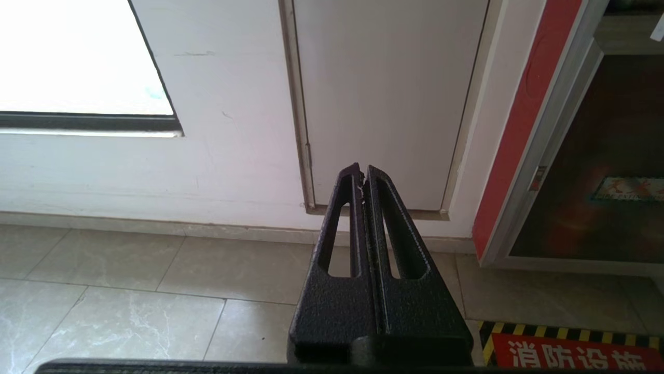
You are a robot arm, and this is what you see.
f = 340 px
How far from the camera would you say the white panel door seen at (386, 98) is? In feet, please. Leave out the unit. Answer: 3.4
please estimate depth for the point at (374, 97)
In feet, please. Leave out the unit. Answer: 3.4
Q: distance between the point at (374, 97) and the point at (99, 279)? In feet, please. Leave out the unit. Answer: 4.4
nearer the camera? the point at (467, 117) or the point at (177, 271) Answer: point at (467, 117)
